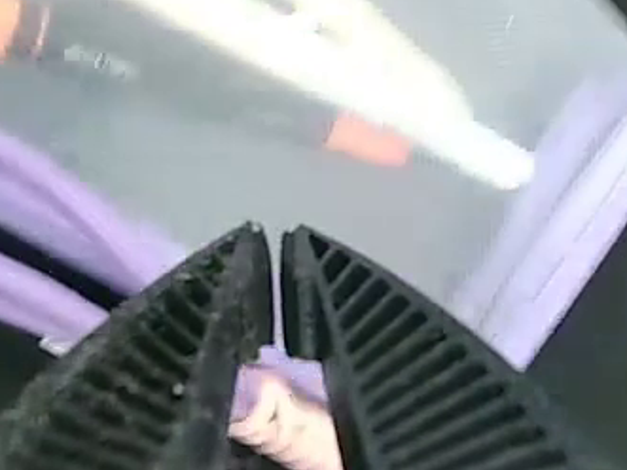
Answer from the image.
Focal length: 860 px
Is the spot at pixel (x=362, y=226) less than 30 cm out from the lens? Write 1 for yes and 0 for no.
1

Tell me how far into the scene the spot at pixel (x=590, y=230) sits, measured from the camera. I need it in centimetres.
27.3

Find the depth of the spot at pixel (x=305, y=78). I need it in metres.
0.215

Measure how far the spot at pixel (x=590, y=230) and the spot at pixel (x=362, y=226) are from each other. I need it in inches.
3.4

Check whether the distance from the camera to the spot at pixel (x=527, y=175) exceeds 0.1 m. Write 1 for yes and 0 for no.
1

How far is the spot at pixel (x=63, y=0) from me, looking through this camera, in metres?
0.183

